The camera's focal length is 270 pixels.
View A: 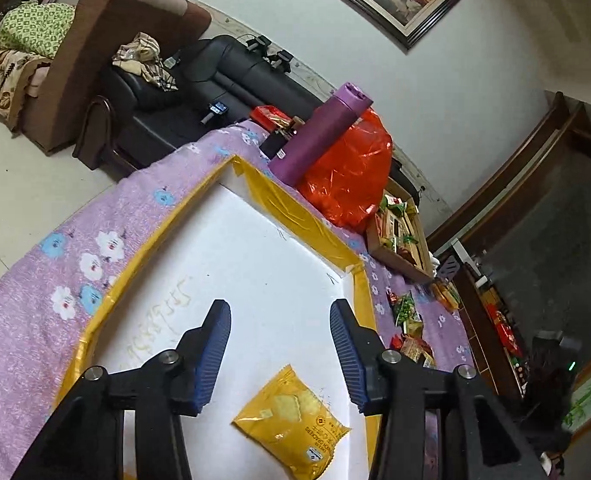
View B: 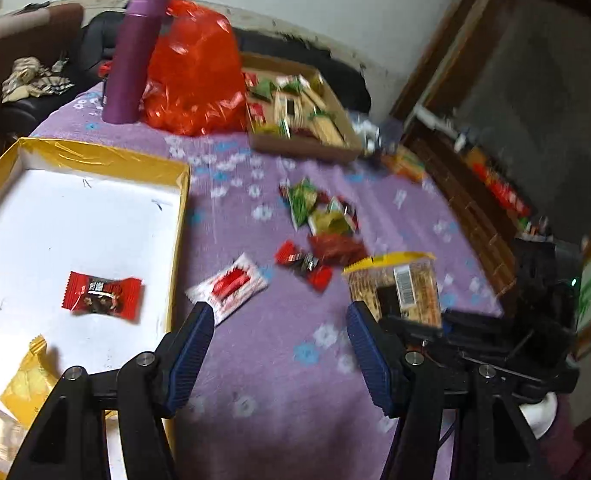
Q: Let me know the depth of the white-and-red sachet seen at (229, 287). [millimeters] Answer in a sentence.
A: The white-and-red sachet seen at (229, 287) is at a depth of 220 mm.
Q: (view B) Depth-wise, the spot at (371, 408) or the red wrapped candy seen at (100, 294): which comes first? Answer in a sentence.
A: Checking the spot at (371, 408) against the red wrapped candy seen at (100, 294), the one with less depth is the red wrapped candy seen at (100, 294).
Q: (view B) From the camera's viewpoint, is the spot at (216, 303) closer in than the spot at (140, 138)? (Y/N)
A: Y
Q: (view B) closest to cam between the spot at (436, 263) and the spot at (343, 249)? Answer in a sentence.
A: Between the spot at (436, 263) and the spot at (343, 249), the one closer to the camera is the spot at (343, 249).
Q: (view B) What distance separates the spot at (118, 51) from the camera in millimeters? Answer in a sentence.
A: The spot at (118, 51) has a depth from the camera of 239 mm.
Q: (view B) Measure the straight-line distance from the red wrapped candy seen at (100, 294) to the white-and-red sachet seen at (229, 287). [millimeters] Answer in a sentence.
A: The distance separating the red wrapped candy seen at (100, 294) and the white-and-red sachet seen at (229, 287) is roughly 108 mm.
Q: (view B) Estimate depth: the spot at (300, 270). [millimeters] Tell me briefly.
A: The depth of the spot at (300, 270) is 271 mm.
